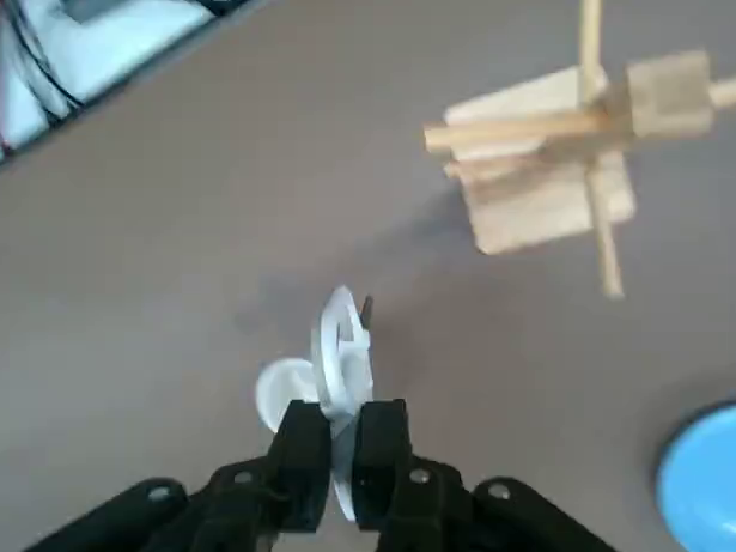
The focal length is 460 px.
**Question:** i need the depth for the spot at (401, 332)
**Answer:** 54.3cm from the camera.

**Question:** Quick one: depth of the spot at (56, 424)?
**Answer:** About 67.7cm.

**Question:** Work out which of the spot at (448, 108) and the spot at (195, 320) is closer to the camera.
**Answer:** The closer one is the spot at (448, 108).

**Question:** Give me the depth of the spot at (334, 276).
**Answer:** Roughly 55.1cm from the viewpoint.

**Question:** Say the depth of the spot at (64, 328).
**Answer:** It's about 64.9cm away.

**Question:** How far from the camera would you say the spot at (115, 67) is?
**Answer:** The spot at (115, 67) sits about 58.3cm away.

